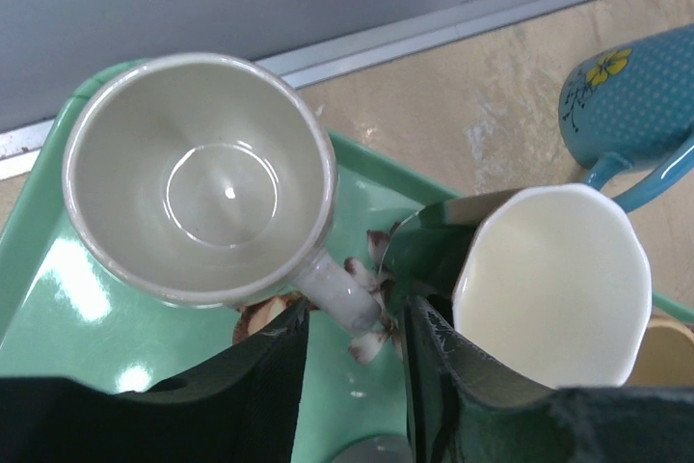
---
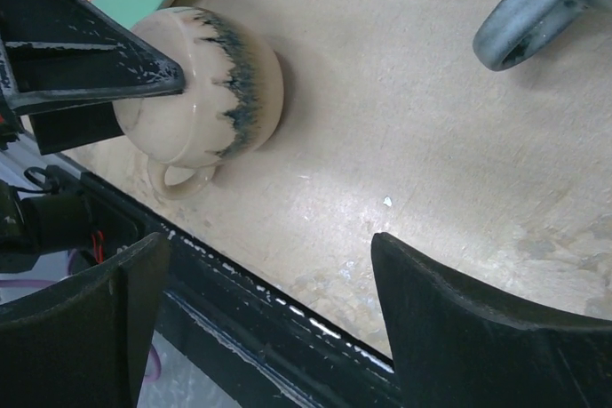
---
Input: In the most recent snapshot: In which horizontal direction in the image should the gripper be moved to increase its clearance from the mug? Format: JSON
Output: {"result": "right"}
